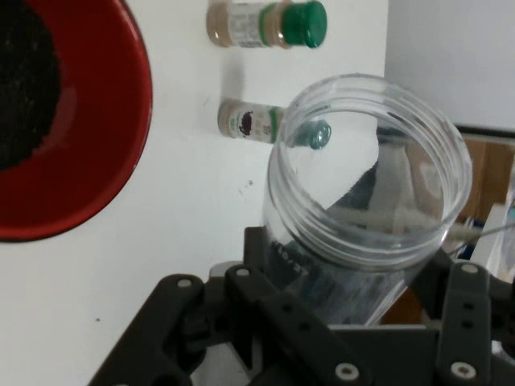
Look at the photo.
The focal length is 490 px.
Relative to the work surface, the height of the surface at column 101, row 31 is 43 millimeters.
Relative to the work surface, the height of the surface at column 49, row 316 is 0 millimeters.
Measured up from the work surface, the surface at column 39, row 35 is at 15 millimeters.
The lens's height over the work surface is 291 millimeters.
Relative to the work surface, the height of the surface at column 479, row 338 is 280 millimeters.
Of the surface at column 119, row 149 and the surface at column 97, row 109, the surface at column 97, row 109 is lower.
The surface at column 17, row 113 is 15 millimeters above the work surface.
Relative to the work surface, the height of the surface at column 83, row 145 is 29 millimeters.
